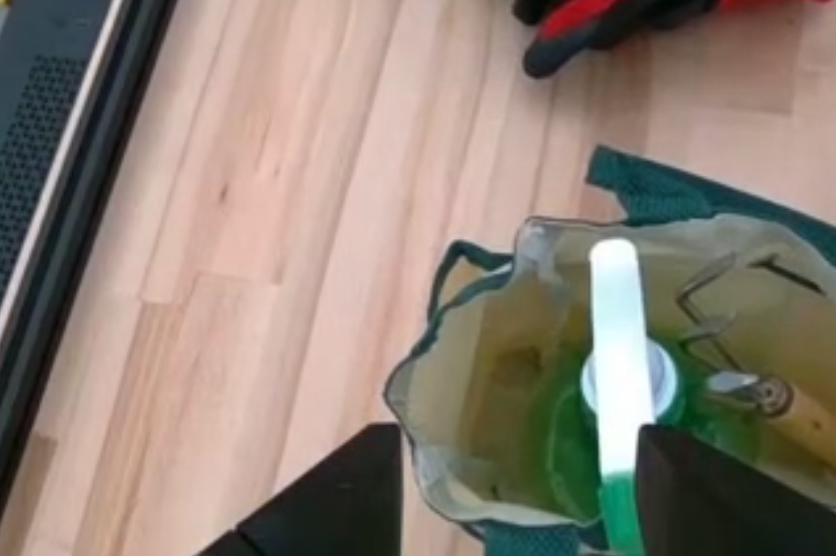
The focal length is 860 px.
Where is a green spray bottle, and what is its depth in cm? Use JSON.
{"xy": [615, 378], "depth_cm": 20.6}
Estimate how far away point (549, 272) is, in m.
0.253
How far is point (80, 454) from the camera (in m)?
0.416
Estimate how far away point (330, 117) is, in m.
0.448
